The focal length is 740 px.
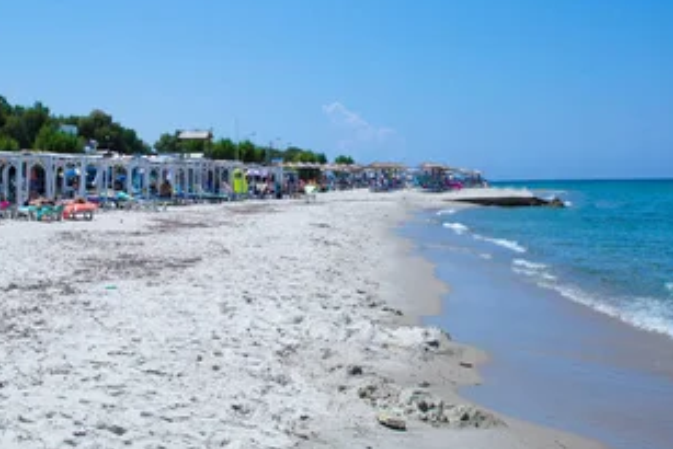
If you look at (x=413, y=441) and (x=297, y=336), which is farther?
(x=297, y=336)

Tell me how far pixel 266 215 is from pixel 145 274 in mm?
19923

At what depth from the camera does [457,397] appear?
23.8 feet

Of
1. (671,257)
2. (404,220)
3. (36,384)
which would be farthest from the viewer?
(404,220)

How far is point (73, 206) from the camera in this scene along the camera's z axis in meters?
24.7

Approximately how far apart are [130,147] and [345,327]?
5894cm

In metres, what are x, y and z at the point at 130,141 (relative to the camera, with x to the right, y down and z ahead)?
(-18.06, -7.35, 64.97)

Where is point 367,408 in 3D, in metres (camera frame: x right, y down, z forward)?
(0.26, 1.56, 6.44)

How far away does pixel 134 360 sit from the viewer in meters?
6.57

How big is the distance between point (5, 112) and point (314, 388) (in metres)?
53.5

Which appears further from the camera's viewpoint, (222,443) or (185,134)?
(185,134)

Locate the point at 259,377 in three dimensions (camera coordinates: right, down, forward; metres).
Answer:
(-0.68, 1.35, 6.67)

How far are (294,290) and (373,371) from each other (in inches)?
172

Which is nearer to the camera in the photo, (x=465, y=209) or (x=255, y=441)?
(x=255, y=441)

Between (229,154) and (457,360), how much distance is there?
197 ft

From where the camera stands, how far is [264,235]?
2170 centimetres

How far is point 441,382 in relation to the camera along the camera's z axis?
777cm

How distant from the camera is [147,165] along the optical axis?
36.4 m

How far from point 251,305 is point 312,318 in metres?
0.89

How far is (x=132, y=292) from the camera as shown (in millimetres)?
10120

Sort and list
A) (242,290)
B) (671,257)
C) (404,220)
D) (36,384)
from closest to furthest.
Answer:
(36,384) → (242,290) → (671,257) → (404,220)

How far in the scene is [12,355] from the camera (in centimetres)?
632

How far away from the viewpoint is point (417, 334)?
31.6 ft
